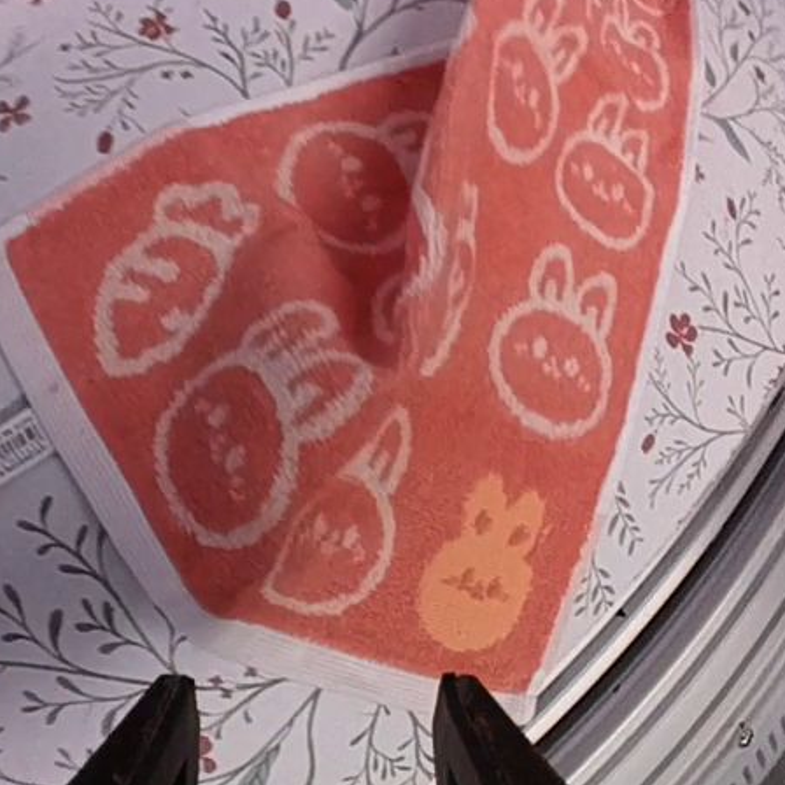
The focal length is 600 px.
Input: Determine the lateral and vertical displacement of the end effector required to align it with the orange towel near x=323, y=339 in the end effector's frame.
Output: 0.2 cm right, 2.7 cm up.
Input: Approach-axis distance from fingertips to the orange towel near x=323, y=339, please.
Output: About 10.7 cm.
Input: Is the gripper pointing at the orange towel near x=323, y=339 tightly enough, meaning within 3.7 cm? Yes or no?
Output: Yes.
